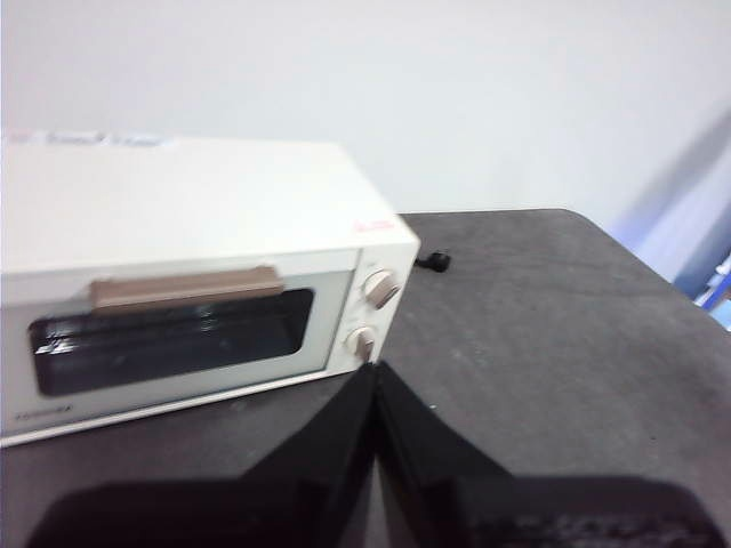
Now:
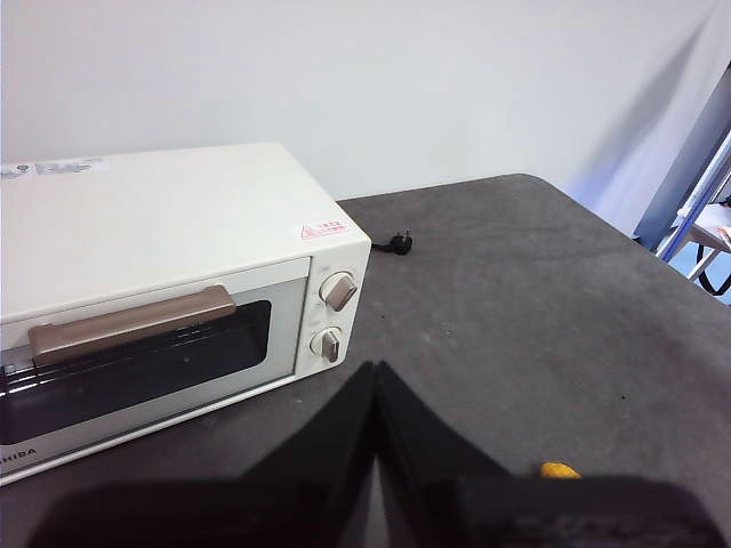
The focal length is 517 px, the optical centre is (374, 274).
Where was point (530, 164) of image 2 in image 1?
[572, 201]
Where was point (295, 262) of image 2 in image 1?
[344, 253]
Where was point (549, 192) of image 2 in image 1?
[591, 229]
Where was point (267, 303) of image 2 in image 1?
[310, 292]
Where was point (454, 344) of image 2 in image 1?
[483, 363]
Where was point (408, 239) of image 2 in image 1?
[446, 257]
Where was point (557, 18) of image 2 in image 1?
[615, 59]
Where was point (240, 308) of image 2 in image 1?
[285, 294]
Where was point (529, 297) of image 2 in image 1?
[563, 328]
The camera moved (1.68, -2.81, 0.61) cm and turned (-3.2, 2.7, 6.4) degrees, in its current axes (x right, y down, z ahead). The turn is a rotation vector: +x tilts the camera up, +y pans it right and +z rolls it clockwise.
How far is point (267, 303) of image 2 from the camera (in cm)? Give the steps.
Match in image 1: (310, 292)
Lens distortion: small
Without the rotation = (310, 292) rotated by (3.2, -2.7, -6.4) degrees = (286, 272)
Parallax in y = 272 - 303 = -31 px
Pixels from centre = 272 - 274 = -2 px
Depth = (focal length * move down - pixels from centre * move ahead) / parallax = (517 * (-2.81) - (-2) * 0.61) / (-31) = (-1452.77 - (-1.22)) / (-31) = -1451.55 / (-31) = 46.8 cm
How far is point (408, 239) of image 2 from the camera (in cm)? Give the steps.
Match in image 1: (446, 257)
Lens distortion: small
Without the rotation = (446, 257) rotated by (3.2, -2.7, -6.4) degrees = (418, 222)
Parallax in y = 222 - 239 = -17 px
Pixels from centre = 222 - 274 = -52 px
Depth = (focal length * move down - pixels from centre * move ahead) / parallax = (517 * (-2.81) - (-52) * 0.61) / (-17) = (-1452.77 - (-31.72)) / (-17) = -1421.05 / (-17) = 83.6 cm
